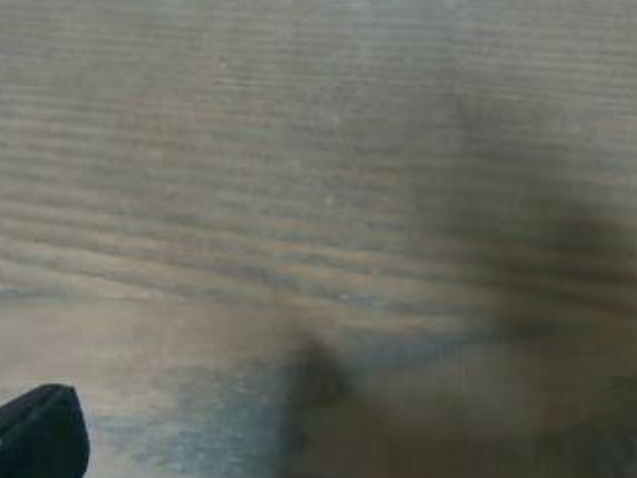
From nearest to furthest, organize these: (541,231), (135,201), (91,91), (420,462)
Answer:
1. (420,462)
2. (541,231)
3. (135,201)
4. (91,91)

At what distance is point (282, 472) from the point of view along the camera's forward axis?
174 millimetres

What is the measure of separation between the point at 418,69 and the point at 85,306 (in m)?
0.132

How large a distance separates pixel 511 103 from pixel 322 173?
0.068m

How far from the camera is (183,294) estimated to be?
0.654 feet

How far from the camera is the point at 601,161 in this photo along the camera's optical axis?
19.9 cm

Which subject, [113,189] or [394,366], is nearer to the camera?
[394,366]

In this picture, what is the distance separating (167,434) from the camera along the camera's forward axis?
0.183 m

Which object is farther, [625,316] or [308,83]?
[308,83]

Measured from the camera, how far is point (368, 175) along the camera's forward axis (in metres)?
0.208

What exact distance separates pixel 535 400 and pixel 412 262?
5.1 centimetres

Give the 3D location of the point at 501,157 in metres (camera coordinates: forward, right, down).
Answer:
(0.204, 0.059, -0.026)

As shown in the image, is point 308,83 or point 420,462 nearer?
point 420,462

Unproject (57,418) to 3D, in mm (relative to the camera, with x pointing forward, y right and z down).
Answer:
(94, -35, 24)

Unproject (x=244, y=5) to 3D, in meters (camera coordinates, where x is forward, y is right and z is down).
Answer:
(0.246, -0.028, -0.089)

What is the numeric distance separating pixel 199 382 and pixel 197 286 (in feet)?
0.094

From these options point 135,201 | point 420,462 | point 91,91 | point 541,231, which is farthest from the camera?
point 91,91

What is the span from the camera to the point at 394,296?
0.190 m

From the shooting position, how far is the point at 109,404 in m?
0.188

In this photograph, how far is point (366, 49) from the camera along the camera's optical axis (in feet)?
0.753

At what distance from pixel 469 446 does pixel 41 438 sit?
0.114 meters

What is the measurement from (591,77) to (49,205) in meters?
0.185

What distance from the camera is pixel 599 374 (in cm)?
17.3
